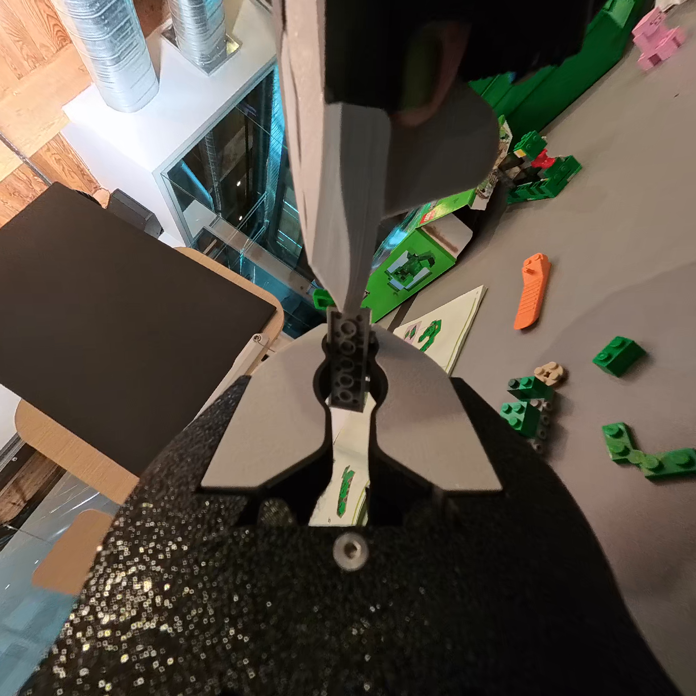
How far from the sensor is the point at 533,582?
4.6 centimetres

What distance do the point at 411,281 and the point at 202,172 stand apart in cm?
468.7

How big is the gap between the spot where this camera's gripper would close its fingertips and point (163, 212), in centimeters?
374.4

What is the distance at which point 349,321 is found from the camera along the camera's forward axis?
10.7cm

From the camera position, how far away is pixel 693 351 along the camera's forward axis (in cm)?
11.9

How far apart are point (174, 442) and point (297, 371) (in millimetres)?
39

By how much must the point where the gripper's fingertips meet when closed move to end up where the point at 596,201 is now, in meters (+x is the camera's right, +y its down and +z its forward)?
(0.194, -0.106, 0.085)

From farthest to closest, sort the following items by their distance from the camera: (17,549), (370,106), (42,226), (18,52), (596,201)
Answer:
(17,549), (18,52), (42,226), (596,201), (370,106)

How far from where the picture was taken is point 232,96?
8.774ft

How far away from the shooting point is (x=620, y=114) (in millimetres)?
275

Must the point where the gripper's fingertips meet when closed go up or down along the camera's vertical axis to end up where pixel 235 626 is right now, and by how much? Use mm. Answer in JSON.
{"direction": "down", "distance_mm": 49}

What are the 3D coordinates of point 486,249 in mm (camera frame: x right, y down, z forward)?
(167, -119, 352)

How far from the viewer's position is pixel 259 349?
0.421 meters

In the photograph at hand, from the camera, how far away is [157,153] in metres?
2.405

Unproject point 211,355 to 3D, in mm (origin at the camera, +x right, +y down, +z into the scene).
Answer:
(-197, 11, 420)

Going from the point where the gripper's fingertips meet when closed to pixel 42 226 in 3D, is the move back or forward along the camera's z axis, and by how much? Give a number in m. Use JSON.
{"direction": "forward", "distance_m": 0.318}

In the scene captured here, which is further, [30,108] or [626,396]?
[30,108]

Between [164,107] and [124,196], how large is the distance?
1.098 meters

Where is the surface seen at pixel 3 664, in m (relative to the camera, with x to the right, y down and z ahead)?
(-3.301, 3.030, 2.795)

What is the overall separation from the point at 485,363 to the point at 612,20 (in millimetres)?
427

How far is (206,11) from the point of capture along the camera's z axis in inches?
91.09

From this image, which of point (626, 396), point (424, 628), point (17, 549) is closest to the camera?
point (424, 628)

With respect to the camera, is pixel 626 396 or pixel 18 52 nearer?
pixel 626 396

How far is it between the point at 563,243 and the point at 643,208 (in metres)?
0.050

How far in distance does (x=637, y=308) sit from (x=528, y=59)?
0.139 m

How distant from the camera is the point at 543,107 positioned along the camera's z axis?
41.1cm

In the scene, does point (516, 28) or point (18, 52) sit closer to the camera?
point (516, 28)
